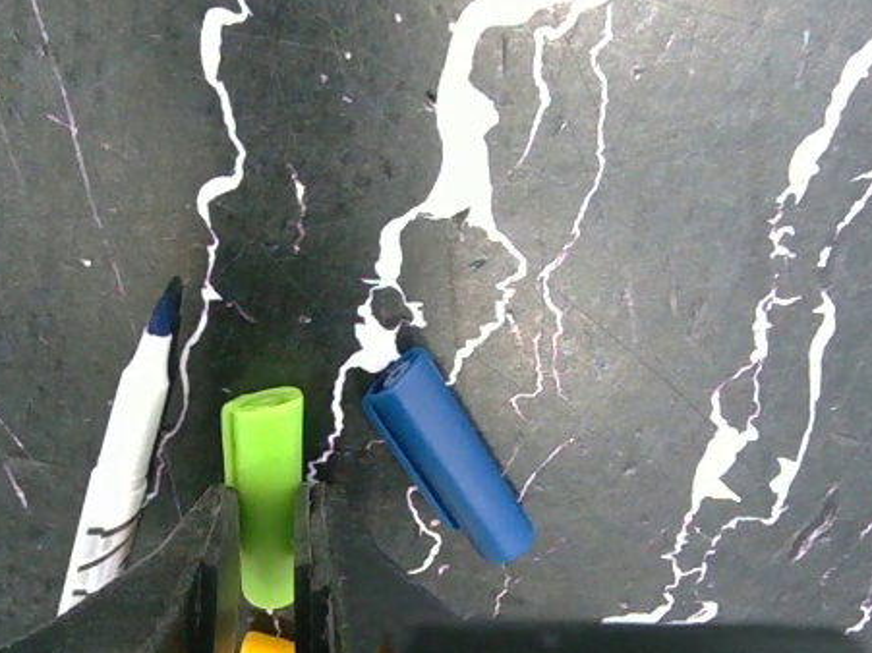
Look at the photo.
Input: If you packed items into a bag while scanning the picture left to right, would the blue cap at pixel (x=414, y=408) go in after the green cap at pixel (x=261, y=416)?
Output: Yes
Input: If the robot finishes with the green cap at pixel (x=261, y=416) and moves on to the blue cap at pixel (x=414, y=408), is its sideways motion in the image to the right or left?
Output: Right
